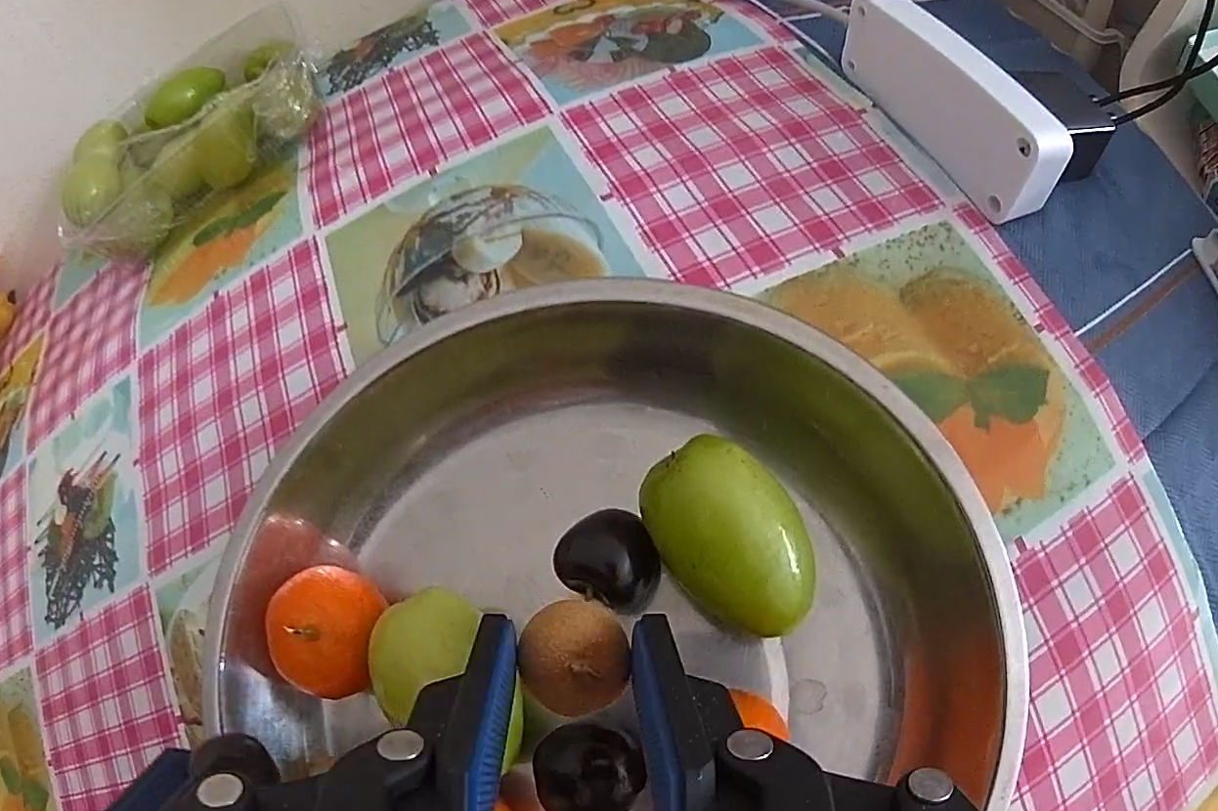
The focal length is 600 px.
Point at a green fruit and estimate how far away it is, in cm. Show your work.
Position in the image: (731, 536)
Edge pixels: (670, 456), (797, 622)
Span in the image = √((797 - 670)² + (622 - 456)²) = 209 px
Physical span ≈ 5.3 cm
Distance from the camera = focal length · physical span / span in the image = 600 · 5.3 / 209 = 15.2 cm
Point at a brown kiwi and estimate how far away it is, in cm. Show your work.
Position in the image: (574, 651)
Edge pixels: (553, 602), (592, 710)
Span in the image = √((592 - 553)² + (710 - 602)²) = 115 px
Physical span ≈ 2.5 cm
Distance from the camera = focal length · physical span / span in the image = 600 · 2.5 / 115 = 13.0 cm
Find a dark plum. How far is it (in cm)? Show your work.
Position in the image: (606, 559)
Edge pixels: (564, 534), (659, 579)
Span in the image = √((659 - 564)² + (579 - 534)²) = 105 px
Physical span ≈ 2.9 cm
Distance from the camera = focal length · physical span / span in the image = 600 · 2.9 / 105 = 16.6 cm
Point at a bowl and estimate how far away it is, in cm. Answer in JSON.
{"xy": [525, 413], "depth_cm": 19.1}
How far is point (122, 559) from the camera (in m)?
0.221
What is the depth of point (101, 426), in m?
0.251
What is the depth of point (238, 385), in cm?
23.1
